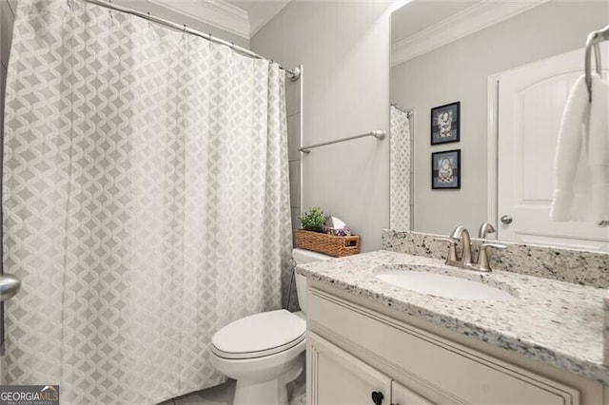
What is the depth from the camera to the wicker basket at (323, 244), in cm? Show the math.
Edge pixels: (295, 240), (359, 247)
True span parallel to the image plane ≈ 33.4 cm
Span in pixels = √((359 − 295)² + (247 − 240)²) = 64 px
Focal length ≈ 280 px
Distance = focal length × true span / span in pixels = 280 × 33.4 / 64 = 146.1 cm
